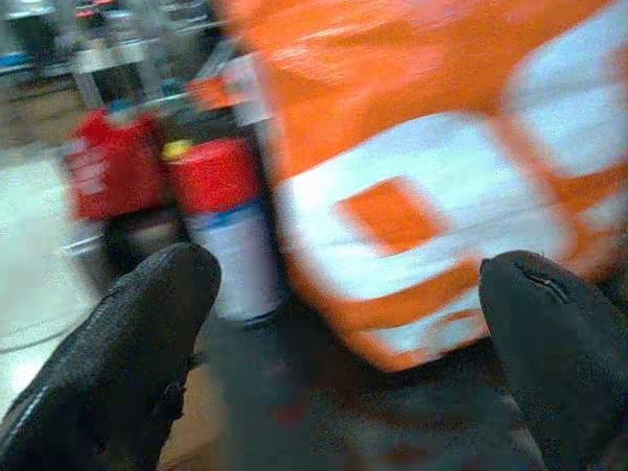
(1) Distance from camera to the point at (543,333): does it exceed 5 inches?
Solution: Nope
(2) Estimate the distance from the camera to the point at (585,402). In inches, please. Leave out the unit.
Solution: 2.5
(3) Give the depth of the point at (577,465) relative to the camera. In inches, please. Leave out the unit.
Solution: 2.6
(4) In this picture, how far from the camera is the point at (555,128)? In inches, please. Leave out the unit.
Solution: 12.2
(5) Depth reading at the point at (384,135)? In inches, please. Leave out the unit.
Solution: 11.5
(6) The point at (543,333) and the point at (369,295): distance? In inches, please. Leave out the unit.
Solution: 10.9
(7) How far back from the lens is the point at (275,140)? In inches, please. Leave out the unit.
Solution: 13.2
(8) I want to know how far the point at (369,295) is from the camera. In inches, please. Leave out the unit.
Solution: 13.8
